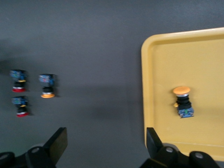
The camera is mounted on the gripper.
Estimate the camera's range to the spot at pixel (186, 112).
34.2 cm

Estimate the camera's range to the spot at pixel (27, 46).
45.8 cm

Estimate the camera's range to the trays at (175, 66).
34.9 cm

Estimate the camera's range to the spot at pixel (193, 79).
34.6 cm

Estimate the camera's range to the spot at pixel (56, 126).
51.2 cm

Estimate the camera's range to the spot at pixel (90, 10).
37.3 cm

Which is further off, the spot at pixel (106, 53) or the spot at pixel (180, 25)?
the spot at pixel (106, 53)

